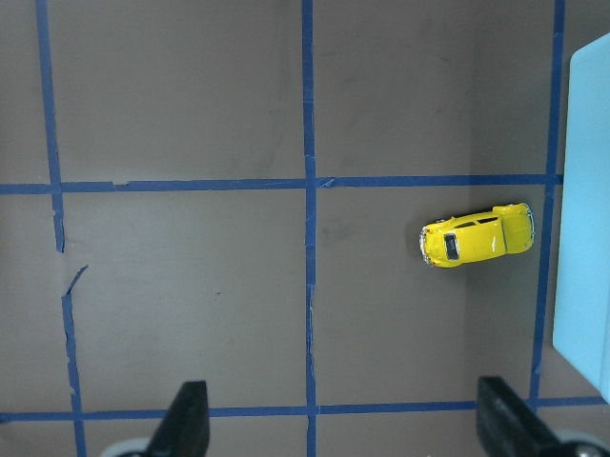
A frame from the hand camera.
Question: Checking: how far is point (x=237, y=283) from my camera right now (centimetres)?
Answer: 44.6 centimetres

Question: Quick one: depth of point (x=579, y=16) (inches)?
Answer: 16.2 inches

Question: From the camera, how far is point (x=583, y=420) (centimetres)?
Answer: 47.9 centimetres

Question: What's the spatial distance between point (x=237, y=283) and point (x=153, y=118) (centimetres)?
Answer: 17.9 centimetres

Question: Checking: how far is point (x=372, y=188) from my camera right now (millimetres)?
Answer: 435 millimetres

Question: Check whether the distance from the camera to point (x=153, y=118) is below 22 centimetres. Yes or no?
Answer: no

